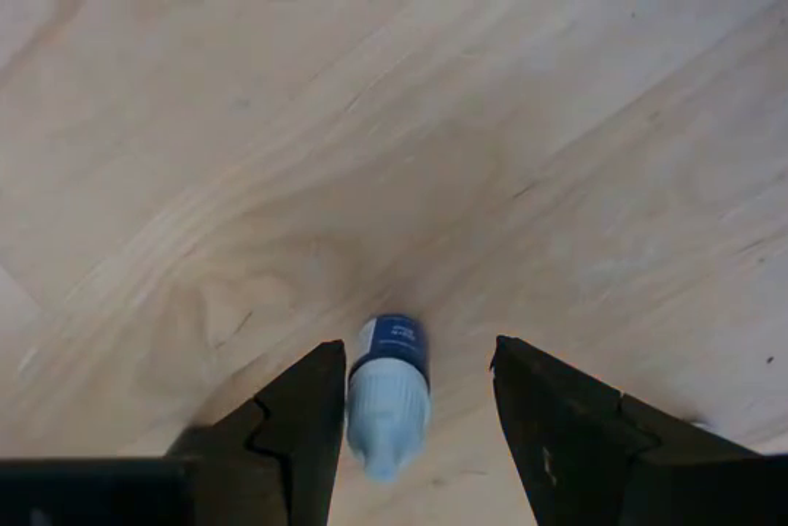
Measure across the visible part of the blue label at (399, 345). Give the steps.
Real size ≈ 1.5 cm
Edge pixels: (363, 340), (427, 349)
Size in the image = √((427 - 363)² + (349 - 340)²) = 65 px
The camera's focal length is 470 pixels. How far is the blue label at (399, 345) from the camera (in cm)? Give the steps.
Distance from the camera = focal length · real size / size in the image = 470 · 1.5 / 65 = 10.8 cm
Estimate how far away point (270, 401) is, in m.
0.074
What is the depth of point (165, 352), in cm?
13.0
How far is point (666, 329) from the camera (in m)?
0.116
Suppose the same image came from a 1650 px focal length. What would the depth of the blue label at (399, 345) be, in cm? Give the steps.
Distance from the camera = focal length · real size / size in the image = 1650 · 1.5 / 65 = 38.1 cm
